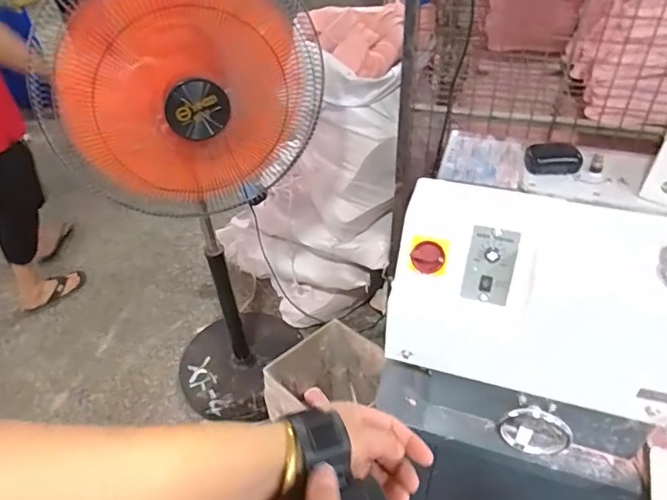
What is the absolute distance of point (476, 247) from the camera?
675mm

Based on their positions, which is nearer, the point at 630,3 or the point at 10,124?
the point at 630,3

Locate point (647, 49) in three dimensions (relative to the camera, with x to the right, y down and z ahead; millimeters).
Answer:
(558, -356, 909)

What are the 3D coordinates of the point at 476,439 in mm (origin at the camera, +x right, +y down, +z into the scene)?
(222, 293, 789)

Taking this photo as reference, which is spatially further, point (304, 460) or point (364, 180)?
point (364, 180)

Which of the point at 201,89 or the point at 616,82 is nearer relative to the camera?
the point at 201,89

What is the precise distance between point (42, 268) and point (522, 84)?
1.93 m

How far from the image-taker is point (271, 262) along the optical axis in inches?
64.16

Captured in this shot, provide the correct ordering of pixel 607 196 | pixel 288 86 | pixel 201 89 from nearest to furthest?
pixel 607 196 → pixel 201 89 → pixel 288 86

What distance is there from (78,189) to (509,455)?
6.586 feet

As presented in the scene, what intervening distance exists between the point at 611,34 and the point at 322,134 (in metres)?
0.67

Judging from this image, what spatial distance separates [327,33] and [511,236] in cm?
75.6

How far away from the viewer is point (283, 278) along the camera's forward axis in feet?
5.46

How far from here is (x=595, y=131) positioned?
3.357ft

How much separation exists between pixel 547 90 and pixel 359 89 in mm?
447

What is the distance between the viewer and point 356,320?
1.86 m

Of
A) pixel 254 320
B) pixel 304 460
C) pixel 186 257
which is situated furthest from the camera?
pixel 186 257

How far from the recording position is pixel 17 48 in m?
1.28

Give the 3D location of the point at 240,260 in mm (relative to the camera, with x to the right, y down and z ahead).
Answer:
(-315, 34, 1723)

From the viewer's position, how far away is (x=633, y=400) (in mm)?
658

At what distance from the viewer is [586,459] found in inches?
29.56

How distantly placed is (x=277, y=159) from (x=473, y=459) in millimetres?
658

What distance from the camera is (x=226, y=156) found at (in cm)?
101.2
